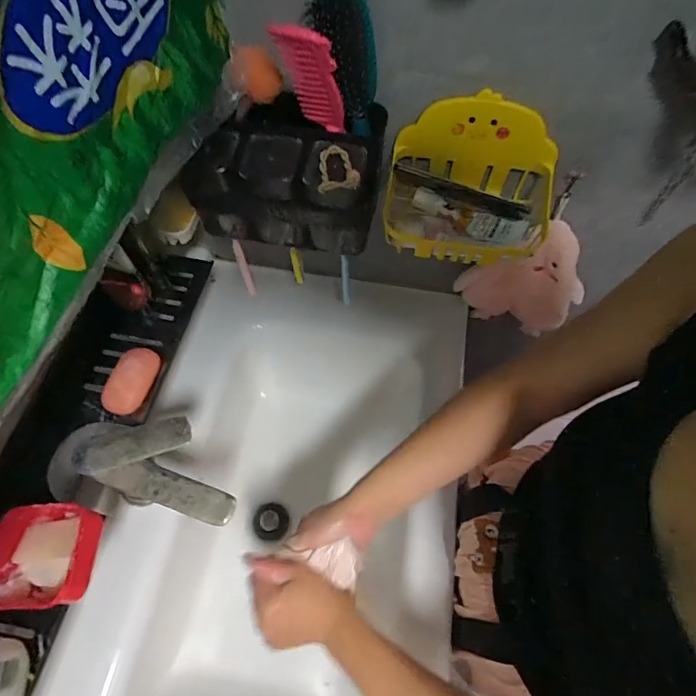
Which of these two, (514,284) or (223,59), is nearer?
(223,59)

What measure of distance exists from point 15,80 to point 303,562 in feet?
1.483

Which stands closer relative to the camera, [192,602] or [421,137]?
[421,137]

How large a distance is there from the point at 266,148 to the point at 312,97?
7.0 centimetres

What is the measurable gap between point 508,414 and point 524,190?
30.0 cm

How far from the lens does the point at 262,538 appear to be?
0.708m

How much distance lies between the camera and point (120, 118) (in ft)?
0.979

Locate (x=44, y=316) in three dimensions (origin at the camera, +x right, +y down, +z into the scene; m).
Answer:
(-0.201, -0.021, 0.285)

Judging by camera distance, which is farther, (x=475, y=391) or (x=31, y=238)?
(x=475, y=391)

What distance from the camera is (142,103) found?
0.311m

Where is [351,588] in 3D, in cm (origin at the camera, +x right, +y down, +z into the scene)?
(0.4, 26.0, 46.6)

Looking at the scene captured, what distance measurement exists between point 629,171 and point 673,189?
58 mm

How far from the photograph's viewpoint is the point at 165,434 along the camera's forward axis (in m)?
0.478

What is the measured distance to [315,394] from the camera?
783mm

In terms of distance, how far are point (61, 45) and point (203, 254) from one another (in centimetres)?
54.3

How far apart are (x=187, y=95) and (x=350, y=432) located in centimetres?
58.1

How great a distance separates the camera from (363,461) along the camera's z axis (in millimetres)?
778

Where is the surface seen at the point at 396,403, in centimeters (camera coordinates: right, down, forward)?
(8.8, 10.1, 78.1)

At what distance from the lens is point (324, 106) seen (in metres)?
0.445

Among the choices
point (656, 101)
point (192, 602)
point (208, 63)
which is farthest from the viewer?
point (192, 602)

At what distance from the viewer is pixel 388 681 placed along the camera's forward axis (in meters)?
0.372

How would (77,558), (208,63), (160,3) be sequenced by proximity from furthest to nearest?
(77,558), (208,63), (160,3)

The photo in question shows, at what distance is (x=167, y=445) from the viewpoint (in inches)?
18.50
